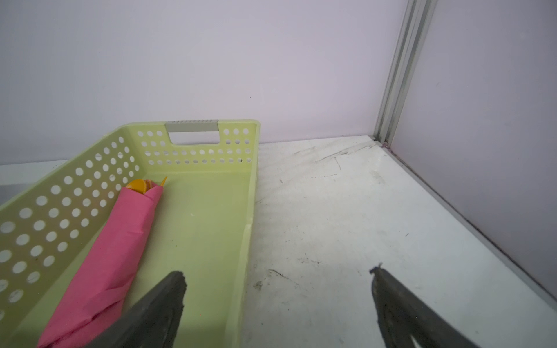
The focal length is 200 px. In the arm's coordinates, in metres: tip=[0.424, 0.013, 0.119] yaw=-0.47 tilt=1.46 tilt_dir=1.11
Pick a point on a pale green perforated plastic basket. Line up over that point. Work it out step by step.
Pale green perforated plastic basket: at (75, 192)
Where the gripper would land: below the image
Gap right in the image ~ -0.223 m
Gap up in the image ~ 0.120 m
Image right, in the arm's axes = (cos(yaw), sin(yaw)) = (cos(-0.47), sin(-0.47)) = (0.892, -0.453)
Image up, in the arm's axes = (-sin(yaw), cos(yaw)) = (0.453, 0.892)
Move = gap right * image right + gap up * image up = -0.223 * (0.892, -0.453) + 0.120 * (0.453, 0.892) = (-0.145, 0.208) m
Goal = tip + move = (0.424, 0.013) + (-0.145, 0.208) = (0.279, 0.221) m
Length of the move = sqrt((-0.145)**2 + 0.208**2) = 0.254 m
Lined up before the move (within 0.02 m)? 0.254 >= 0.02, so no
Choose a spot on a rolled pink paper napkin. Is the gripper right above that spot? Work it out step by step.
Rolled pink paper napkin: at (114, 241)
Where the gripper would land: below the image
Gap right in the image ~ -0.163 m
Gap up in the image ~ 0.079 m
Image right, in the arm's axes = (cos(yaw), sin(yaw)) = (cos(-0.47), sin(-0.47)) = (0.892, -0.453)
Image up, in the arm's axes = (-sin(yaw), cos(yaw)) = (0.453, 0.892)
Move = gap right * image right + gap up * image up = -0.163 * (0.892, -0.453) + 0.079 * (0.453, 0.892) = (-0.110, 0.144) m
Goal = tip + move = (0.424, 0.013) + (-0.110, 0.144) = (0.314, 0.157) m
Length of the move = sqrt((-0.110)**2 + 0.144**2) = 0.181 m
Lined up (within 0.02 m)? 0.181 >= 0.02, so no
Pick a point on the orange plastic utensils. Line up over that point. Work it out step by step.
Orange plastic utensils: at (140, 186)
Where the gripper would land: below the image
Gap right in the image ~ -0.186 m
Gap up in the image ~ 0.166 m
Image right, in the arm's axes = (cos(yaw), sin(yaw)) = (cos(-0.47), sin(-0.47)) = (0.892, -0.453)
Image up, in the arm's axes = (-sin(yaw), cos(yaw)) = (0.453, 0.892)
Move = gap right * image right + gap up * image up = -0.186 * (0.892, -0.453) + 0.166 * (0.453, 0.892) = (-0.091, 0.232) m
Goal = tip + move = (0.424, 0.013) + (-0.091, 0.232) = (0.333, 0.245) m
Length of the move = sqrt((-0.091)**2 + 0.232**2) = 0.249 m
Lined up before the move (within 0.02 m)? 0.249 >= 0.02, so no
